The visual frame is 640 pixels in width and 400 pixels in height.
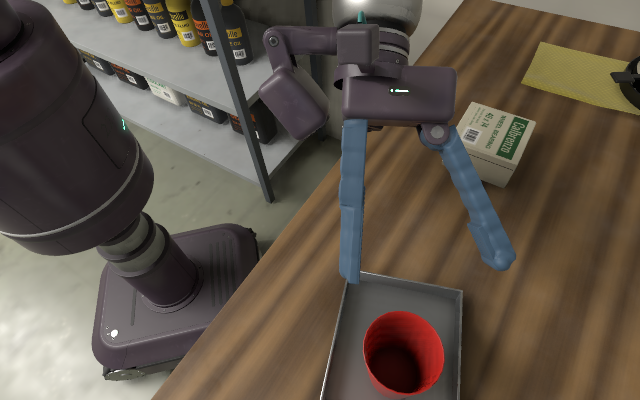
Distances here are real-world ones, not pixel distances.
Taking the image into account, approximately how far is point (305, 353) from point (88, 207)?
1.519ft

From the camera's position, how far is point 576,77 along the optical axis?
0.691m

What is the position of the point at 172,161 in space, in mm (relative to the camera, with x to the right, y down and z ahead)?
(-694, -181, 1745)

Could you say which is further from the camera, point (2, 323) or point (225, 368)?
point (2, 323)

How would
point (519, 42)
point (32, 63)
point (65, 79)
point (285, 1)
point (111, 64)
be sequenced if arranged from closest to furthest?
point (32, 63), point (65, 79), point (519, 42), point (285, 1), point (111, 64)

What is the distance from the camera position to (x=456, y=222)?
0.533 m

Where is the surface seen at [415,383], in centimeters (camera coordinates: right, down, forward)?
(10.6, 20.4, 41.2)

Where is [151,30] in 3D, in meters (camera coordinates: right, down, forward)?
(-0.673, -0.677, 1.480)

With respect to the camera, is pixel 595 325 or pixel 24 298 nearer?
pixel 595 325

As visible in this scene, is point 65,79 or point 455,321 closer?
point 455,321

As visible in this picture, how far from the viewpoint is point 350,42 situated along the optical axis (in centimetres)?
24.2

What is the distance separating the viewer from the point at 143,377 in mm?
1199

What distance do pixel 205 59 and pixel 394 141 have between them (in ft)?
3.201

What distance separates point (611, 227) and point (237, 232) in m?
1.028

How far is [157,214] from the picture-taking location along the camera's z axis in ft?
5.159

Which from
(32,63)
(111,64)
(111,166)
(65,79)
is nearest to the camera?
(32,63)

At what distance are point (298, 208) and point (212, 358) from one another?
3.616 ft

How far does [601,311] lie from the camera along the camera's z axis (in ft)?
1.471

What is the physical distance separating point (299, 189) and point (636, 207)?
3.931 ft

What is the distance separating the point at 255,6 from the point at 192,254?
0.966 meters

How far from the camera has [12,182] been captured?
539mm

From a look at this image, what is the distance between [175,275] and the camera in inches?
40.65

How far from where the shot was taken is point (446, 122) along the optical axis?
1.054ft
